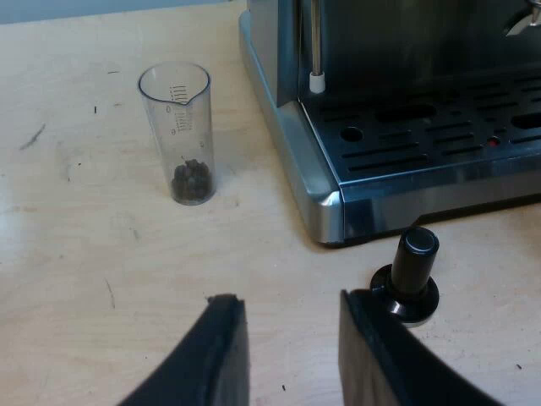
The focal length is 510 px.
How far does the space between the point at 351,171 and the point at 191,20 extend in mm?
383

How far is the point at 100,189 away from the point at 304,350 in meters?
0.236

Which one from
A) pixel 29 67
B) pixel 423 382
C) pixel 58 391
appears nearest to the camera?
pixel 423 382

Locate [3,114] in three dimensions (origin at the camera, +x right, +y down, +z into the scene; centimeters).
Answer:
(-28.0, -10.4, 52.9)

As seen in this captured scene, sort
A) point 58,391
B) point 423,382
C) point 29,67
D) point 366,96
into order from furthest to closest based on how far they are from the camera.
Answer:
point 29,67 → point 366,96 → point 58,391 → point 423,382

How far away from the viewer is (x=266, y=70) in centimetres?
47.4

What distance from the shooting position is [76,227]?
16.90 inches

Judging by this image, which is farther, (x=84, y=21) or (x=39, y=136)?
(x=84, y=21)

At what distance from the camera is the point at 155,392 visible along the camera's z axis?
77mm

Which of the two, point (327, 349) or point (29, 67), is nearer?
point (327, 349)

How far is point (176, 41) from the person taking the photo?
628 millimetres

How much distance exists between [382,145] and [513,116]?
0.411ft

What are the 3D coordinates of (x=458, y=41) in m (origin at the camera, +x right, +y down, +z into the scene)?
(0.160, -0.154, 0.456)

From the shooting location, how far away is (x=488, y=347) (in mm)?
362

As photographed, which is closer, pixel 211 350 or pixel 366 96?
pixel 211 350

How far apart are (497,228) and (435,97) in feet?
0.419

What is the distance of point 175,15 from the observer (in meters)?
0.672

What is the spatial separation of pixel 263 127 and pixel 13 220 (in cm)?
24.3

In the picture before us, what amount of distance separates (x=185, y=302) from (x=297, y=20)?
236 millimetres

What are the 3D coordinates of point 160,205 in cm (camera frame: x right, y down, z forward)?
(-10.2, -0.9, 44.7)

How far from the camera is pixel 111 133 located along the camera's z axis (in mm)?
512

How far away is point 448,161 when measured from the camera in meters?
0.405

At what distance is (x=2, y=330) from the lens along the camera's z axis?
36.6cm
